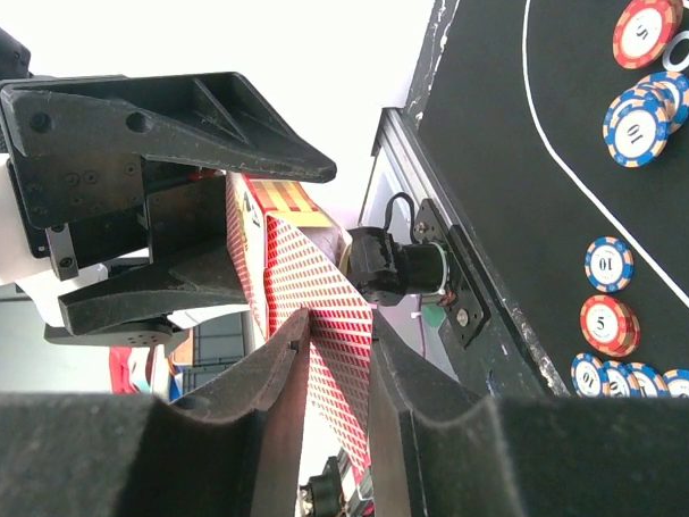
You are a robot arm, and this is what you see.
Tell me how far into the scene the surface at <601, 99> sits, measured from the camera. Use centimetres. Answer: 32.3 cm
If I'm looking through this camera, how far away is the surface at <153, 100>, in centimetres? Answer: 19.3 cm
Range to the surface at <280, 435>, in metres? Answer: 0.078 m
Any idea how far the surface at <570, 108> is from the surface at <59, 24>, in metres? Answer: 0.595 m
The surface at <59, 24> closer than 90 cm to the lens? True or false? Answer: True
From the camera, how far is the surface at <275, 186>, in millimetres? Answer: 184 mm
